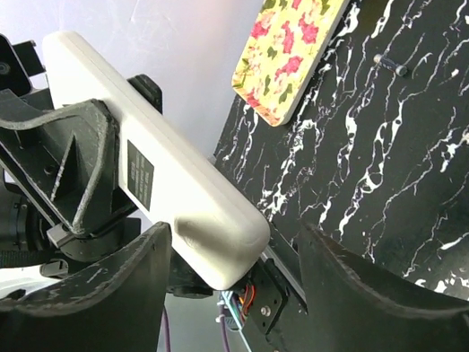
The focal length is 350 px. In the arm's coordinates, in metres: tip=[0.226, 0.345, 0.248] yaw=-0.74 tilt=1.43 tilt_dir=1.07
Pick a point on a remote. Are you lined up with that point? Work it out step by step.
Remote: pixel (160, 178)
Going straight down, the gripper lands at: (236, 231)
Gap right in the picture ≈ -0.001 m
Gap up in the picture ≈ 0.017 m
Picture right, in the arm's axes = (cos(yaw), sin(yaw)) = (cos(-0.74), sin(-0.74)) = (0.738, -0.674)
Picture up, in the arm's axes = (-sin(yaw), cos(yaw)) = (0.674, 0.738)
Move = gap right * picture right + gap up * picture up = -0.001 * (0.738, -0.674) + 0.017 * (0.674, 0.738) = (0.011, 0.013) m
Goal = tip + move = (0.226, 0.345) + (0.011, 0.013) = (0.237, 0.358) m
Length of the move = sqrt(0.011^2 + 0.013^2) = 0.017 m
Lined up (within 0.02 m)? 0.017 < 0.02, so yes
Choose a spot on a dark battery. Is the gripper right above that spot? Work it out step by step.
Dark battery: pixel (394, 66)
Going straight down, the gripper lands at: (236, 231)
Gap right in the picture ≈ -0.033 m (as if seen from straight overhead; perspective puts the point's pixel right of the landing spot)
Gap up in the picture ≈ 0.219 m
Picture right, in the arm's axes = (cos(yaw), sin(yaw)) = (cos(-0.74), sin(-0.74)) = (0.738, -0.674)
Picture up, in the arm's axes = (-sin(yaw), cos(yaw)) = (0.674, 0.738)
Move = gap right * picture right + gap up * picture up = -0.033 * (0.738, -0.674) + 0.219 * (0.674, 0.738) = (0.123, 0.184) m
Goal = tip + move = (0.226, 0.345) + (0.123, 0.184) = (0.349, 0.529) m
Length of the move = sqrt(0.123^2 + 0.184^2) = 0.221 m
Lined up (within 0.02 m)? 0.221 >= 0.02, so no
